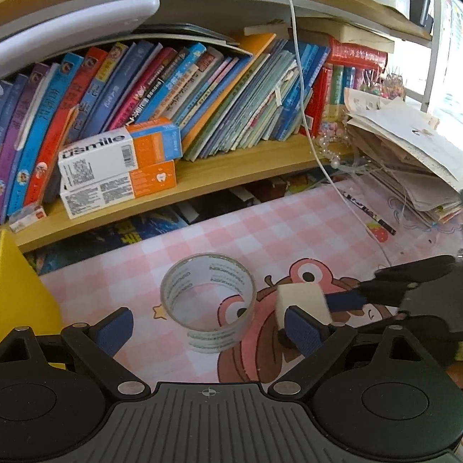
The tape roll has a width of 3.4 inches.
Between the tape roll and the bookshelf at [269, 158], the one that comes first in depth is the tape roll.
